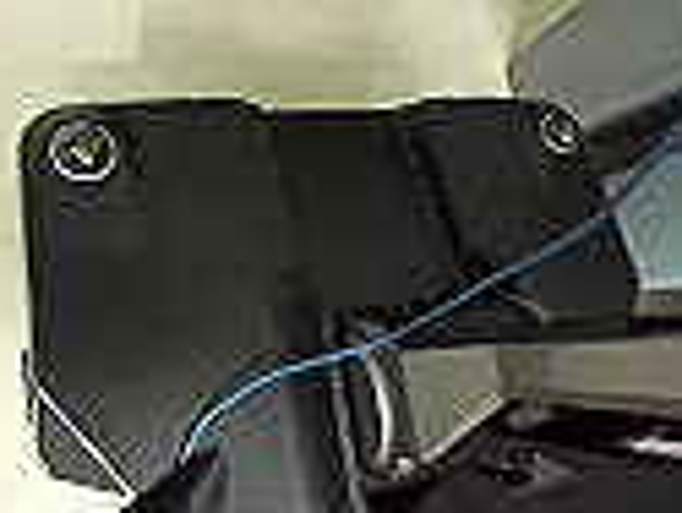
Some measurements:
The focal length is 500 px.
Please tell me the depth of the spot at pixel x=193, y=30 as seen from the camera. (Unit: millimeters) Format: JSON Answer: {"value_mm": 779}
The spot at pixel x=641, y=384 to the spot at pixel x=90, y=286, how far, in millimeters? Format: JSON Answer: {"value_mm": 375}
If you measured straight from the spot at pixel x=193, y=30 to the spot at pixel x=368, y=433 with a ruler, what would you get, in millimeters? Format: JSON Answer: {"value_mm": 692}
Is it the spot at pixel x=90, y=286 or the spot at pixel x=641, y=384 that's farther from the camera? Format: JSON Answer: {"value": "spot at pixel x=90, y=286"}
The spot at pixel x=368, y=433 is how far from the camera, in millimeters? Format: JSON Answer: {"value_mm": 372}
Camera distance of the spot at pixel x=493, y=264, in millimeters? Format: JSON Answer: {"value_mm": 535}
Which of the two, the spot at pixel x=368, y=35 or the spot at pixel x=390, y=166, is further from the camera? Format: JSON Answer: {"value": "spot at pixel x=368, y=35"}
